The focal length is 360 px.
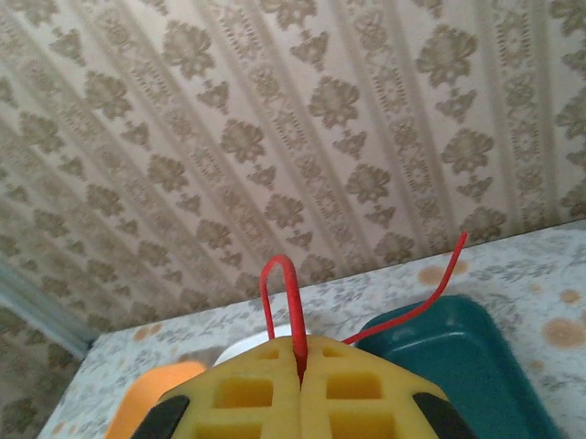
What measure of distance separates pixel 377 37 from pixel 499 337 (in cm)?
35.8

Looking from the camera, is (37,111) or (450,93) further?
(37,111)

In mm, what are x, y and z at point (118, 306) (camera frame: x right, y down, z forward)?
(-397, 197, 797)

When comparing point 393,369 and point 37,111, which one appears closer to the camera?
point 393,369

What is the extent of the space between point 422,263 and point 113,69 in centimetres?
53.4

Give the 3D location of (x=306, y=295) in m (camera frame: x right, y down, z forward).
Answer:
(0.019, 0.138, 0.643)

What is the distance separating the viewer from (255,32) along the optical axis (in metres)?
0.421

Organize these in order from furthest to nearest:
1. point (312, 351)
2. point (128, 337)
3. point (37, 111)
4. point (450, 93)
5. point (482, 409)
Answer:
point (128, 337) → point (37, 111) → point (450, 93) → point (482, 409) → point (312, 351)

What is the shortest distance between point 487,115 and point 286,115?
0.260m

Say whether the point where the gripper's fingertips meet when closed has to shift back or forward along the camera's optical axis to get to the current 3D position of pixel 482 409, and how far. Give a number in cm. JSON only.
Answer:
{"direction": "forward", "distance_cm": 29.2}

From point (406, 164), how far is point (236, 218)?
283mm

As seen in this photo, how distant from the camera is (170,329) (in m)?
0.741

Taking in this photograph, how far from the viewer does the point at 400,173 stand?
51.6 centimetres

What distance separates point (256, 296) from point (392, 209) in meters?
0.327

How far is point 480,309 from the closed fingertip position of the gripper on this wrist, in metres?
0.388

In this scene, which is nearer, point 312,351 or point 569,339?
point 312,351

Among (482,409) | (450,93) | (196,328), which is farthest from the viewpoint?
(196,328)

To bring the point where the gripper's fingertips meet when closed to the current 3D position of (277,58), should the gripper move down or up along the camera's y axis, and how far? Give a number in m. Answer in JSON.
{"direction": "up", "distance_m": 0.233}

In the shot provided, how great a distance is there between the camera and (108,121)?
514mm

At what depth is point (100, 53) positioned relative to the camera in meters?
0.455

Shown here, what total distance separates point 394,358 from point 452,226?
229 millimetres

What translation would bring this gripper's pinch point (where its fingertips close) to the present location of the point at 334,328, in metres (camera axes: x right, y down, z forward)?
(0.060, 0.136, 0.467)

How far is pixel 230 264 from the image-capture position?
67.3 cm

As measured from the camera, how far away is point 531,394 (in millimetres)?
322

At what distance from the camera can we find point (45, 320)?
0.811m

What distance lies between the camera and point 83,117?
0.514 meters

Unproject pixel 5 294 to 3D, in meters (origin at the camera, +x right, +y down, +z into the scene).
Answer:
(-0.619, 0.160, 0.753)
